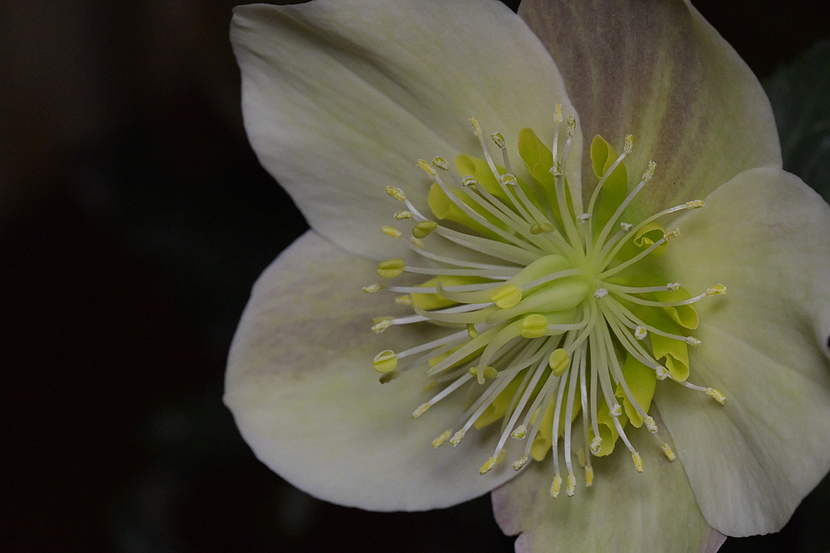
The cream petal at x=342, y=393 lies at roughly eight centimetres from the camera.
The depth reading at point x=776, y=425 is seven centimetres.
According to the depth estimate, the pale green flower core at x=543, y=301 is seven centimetres from the camera.
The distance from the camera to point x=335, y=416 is eight centimetres.
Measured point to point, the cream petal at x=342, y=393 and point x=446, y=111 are two centimetres apart.
